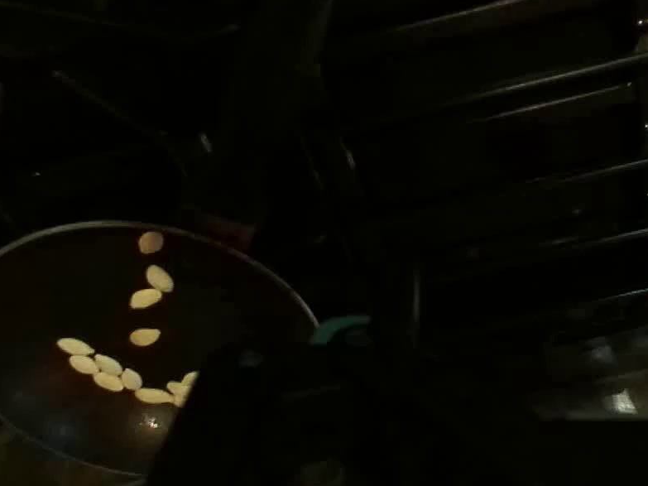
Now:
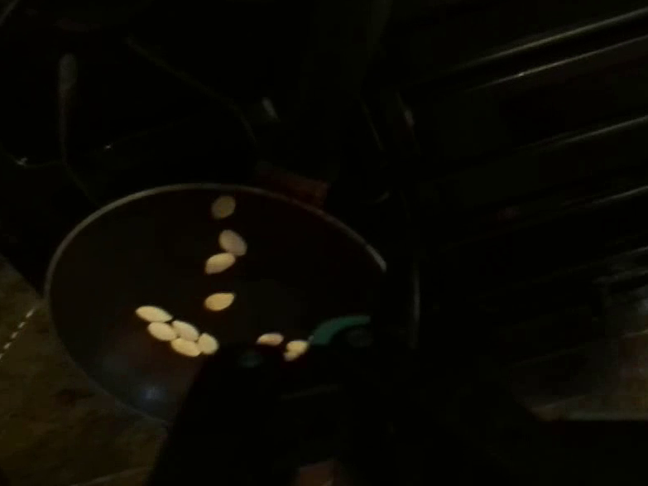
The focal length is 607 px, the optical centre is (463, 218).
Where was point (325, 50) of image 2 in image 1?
[248, 97]
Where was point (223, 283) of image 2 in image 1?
[148, 319]
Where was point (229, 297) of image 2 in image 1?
[155, 333]
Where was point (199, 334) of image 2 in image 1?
[122, 369]
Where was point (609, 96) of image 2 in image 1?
[556, 149]
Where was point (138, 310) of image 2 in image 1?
[59, 342]
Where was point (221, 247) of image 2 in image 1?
[148, 283]
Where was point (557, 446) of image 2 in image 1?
on the gripper
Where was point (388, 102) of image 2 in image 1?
[329, 144]
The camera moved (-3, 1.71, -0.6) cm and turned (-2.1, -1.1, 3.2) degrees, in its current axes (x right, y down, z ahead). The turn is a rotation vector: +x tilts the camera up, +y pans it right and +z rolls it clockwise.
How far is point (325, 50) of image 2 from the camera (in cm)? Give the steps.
Same point in image 1: (248, 97)
Lens distortion: small
Without the rotation = (248, 97) rotated by (2.1, 1.1, -3.2) degrees = (252, 87)
Shift in x = 252 - 325 = -73 px
Pixels from centre = 252 - 463 = -211 px
Depth = (focal length · move right - pixels from centre · move ahead) / shift = (607 · (-3) - (-211) · (-0.6)) / (-73) = (-1821 - 126.6) / (-73) = -1947.6 / (-73) = 26.7 cm
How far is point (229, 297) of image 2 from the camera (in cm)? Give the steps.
Same point in image 1: (155, 333)
Lens distortion: small
Without the rotation = (155, 333) rotated by (2.1, 1.1, -3.2) degrees = (178, 326)
Shift in x = 178 - 229 = -51 px
Pixels from centre = 178 - 463 = -285 px
Depth = (focal length · move right - pixels from centre · move ahead) / shift = (607 · (-3) - (-285) · (-0.6)) / (-51) = (-1821 - 171) / (-51) = -1992 / (-51) = 39.1 cm
